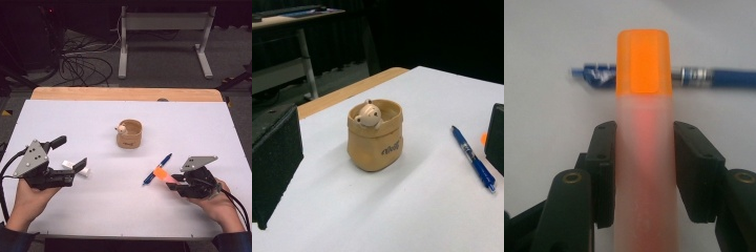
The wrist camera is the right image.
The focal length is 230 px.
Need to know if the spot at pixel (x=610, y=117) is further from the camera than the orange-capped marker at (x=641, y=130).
Yep
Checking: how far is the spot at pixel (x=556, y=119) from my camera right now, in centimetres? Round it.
Approximately 16 cm
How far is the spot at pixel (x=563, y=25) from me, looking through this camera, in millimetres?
Approximately 199 mm
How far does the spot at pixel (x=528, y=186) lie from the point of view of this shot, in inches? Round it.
Approximately 5 in
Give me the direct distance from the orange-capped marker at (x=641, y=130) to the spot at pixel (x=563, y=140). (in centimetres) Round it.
Approximately 8 cm
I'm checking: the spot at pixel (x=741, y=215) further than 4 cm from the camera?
Yep
